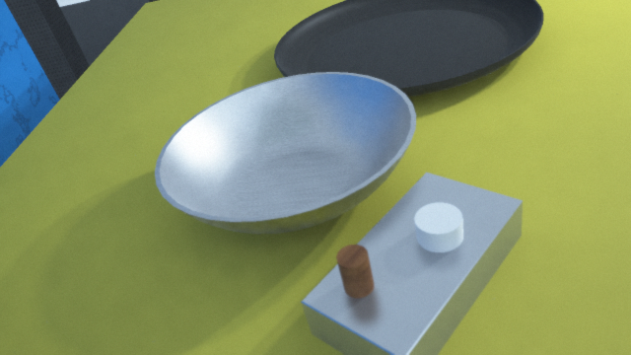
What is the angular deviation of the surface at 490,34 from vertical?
90 degrees
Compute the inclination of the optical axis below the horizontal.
35 degrees
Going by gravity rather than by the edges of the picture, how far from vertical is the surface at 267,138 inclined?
52 degrees
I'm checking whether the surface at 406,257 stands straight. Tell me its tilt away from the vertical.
90 degrees
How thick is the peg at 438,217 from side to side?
0.022 m
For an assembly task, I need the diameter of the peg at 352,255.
0.014 m
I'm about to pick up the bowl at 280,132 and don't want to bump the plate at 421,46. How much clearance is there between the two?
0.018 m
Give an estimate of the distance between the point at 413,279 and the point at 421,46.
0.302 m
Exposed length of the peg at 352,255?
0.019 m
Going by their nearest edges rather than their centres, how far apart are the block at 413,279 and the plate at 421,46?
0.108 m
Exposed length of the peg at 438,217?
0.012 m
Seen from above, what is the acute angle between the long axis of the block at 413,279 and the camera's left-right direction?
49 degrees
